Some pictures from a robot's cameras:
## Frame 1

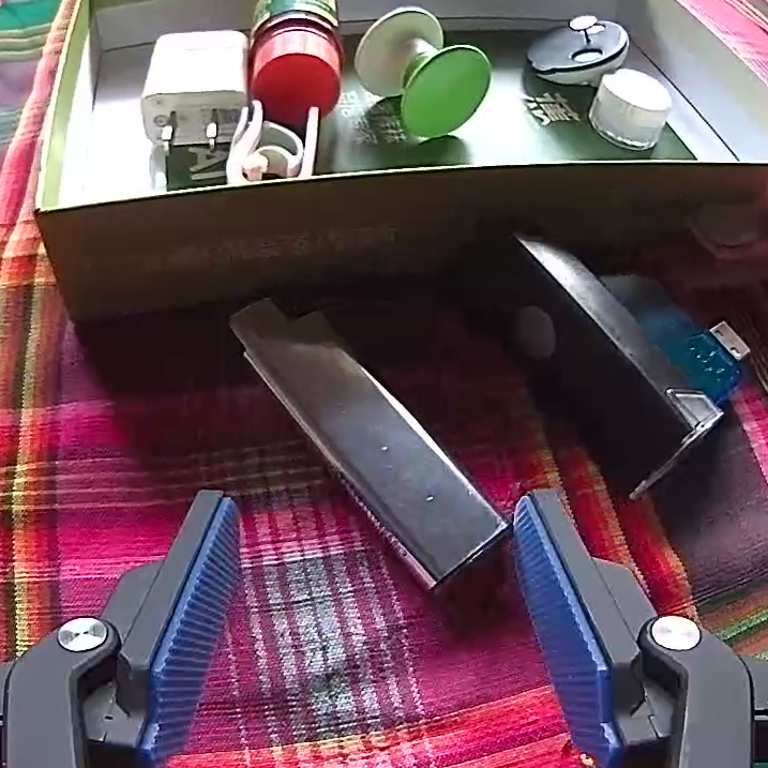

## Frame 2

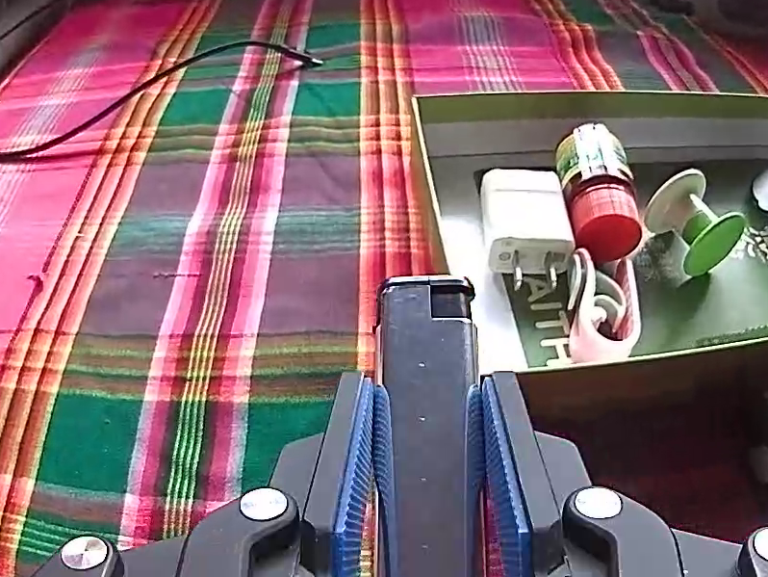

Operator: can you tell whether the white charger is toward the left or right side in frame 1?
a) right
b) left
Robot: b)
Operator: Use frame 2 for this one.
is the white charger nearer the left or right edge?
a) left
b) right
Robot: b)
